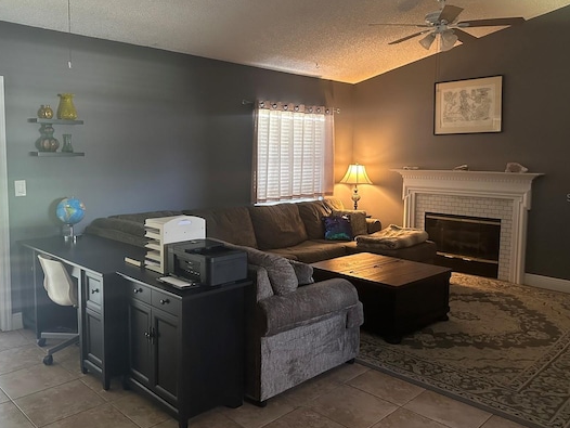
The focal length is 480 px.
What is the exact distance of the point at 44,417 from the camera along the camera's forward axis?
269 centimetres

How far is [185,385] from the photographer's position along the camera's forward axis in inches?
102

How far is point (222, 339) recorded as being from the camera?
8.99ft

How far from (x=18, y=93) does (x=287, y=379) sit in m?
3.06

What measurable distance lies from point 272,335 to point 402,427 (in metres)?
0.86

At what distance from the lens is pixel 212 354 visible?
2.70m

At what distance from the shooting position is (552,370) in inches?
136

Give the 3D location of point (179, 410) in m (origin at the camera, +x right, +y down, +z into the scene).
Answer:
(-0.57, 1.05, 2.60)

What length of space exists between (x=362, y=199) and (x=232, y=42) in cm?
329

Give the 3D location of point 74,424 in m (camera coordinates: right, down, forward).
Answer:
(-1.16, 1.16, 2.64)

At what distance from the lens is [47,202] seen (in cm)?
406

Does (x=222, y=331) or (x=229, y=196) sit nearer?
(x=222, y=331)

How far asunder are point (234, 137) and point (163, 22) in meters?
1.74

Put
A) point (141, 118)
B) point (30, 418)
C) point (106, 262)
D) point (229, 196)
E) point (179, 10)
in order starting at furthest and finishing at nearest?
point (229, 196), point (141, 118), point (179, 10), point (106, 262), point (30, 418)

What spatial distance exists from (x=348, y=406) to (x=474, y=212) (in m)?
3.81

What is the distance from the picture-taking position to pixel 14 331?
3.95 m

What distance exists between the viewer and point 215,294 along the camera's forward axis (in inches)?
104

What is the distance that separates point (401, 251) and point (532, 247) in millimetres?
1549

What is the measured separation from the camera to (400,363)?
11.5 ft

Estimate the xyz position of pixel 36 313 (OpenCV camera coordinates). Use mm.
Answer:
(-1937, 777, 3699)

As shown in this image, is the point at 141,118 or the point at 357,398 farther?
the point at 141,118

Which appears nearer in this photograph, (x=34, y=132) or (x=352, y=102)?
(x=34, y=132)

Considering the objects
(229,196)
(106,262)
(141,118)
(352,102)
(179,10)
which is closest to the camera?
(106,262)
